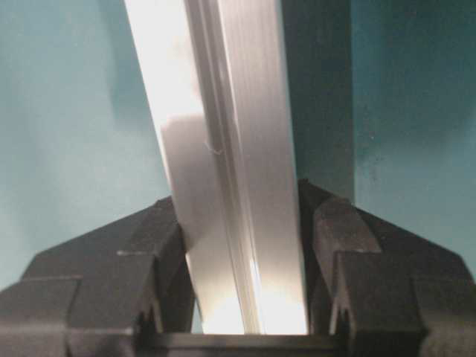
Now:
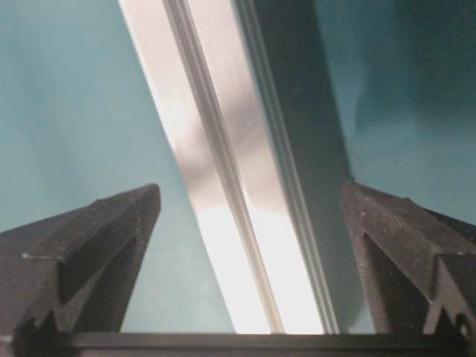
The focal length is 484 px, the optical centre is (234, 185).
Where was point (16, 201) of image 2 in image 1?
out of view
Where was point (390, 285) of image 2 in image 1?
on the gripper
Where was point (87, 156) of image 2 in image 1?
[54, 119]
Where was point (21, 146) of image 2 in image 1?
out of view
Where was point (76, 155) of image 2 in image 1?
[39, 116]
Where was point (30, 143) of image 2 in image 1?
out of view
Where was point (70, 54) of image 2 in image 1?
out of view
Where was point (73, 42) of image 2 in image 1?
out of view
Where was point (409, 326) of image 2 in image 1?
on the gripper
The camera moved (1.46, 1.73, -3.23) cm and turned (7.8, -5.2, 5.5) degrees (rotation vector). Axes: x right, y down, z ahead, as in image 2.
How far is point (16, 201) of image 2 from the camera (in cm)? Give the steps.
Match in image 1: out of view, so can't triangulate
Estimated depth: about 21.0 cm
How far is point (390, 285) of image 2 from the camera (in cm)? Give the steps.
Match in image 1: it moves with the camera, so can't triangulate
Estimated depth: about 12.4 cm
